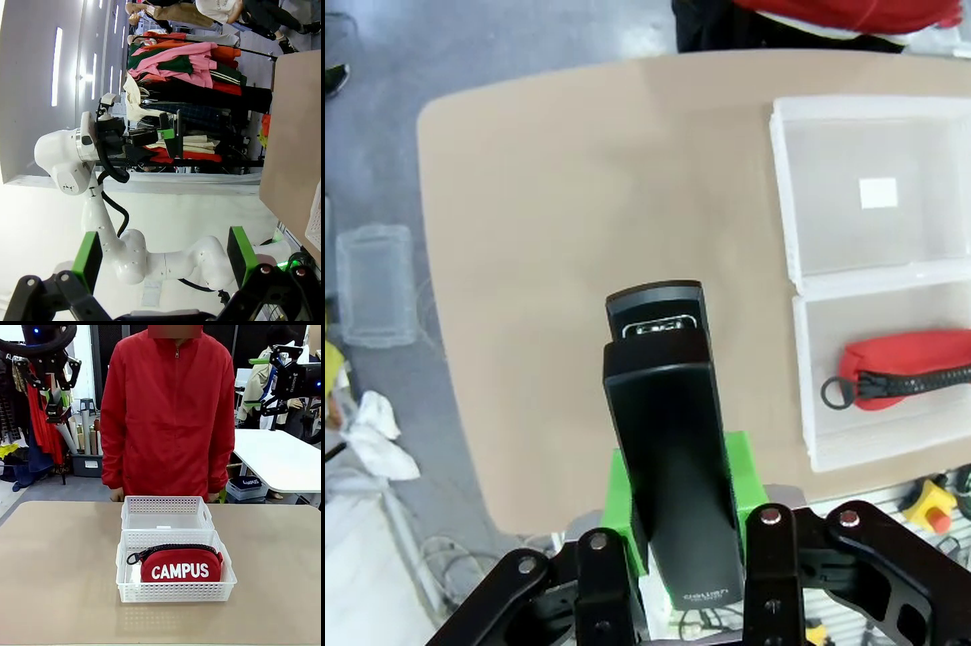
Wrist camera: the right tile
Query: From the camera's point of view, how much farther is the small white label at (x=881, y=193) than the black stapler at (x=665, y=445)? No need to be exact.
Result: 0.45 m.
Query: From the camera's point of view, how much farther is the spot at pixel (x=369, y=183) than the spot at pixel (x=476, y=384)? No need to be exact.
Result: 0.69 m.
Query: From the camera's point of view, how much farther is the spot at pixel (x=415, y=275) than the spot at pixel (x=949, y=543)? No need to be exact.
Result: 0.55 m.
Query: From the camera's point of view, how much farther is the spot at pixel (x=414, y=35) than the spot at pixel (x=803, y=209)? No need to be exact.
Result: 0.59 m.
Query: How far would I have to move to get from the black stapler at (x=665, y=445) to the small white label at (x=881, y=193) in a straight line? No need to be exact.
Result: 0.58 m.
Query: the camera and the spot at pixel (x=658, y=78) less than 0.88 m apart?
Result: Yes.
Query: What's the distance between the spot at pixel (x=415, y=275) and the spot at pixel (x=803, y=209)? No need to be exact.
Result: 1.15 m.
